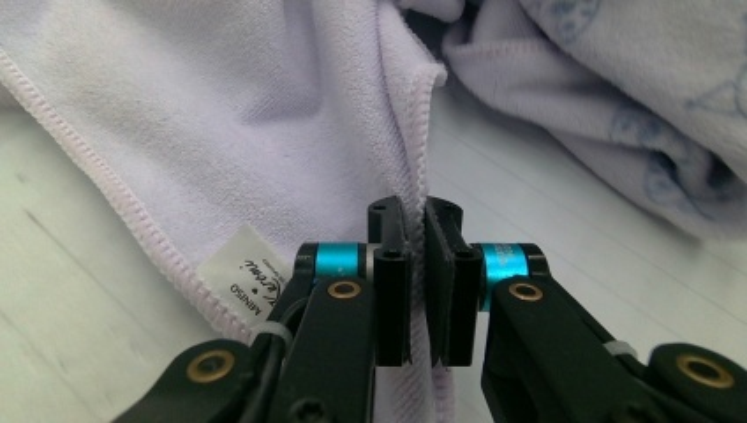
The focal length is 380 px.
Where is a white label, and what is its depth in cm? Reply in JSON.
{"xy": [245, 274], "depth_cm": 9.5}
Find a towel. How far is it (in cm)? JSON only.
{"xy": [663, 136], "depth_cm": 12.4}
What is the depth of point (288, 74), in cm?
12.8
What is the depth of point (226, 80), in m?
0.127
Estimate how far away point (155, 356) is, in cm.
10.0
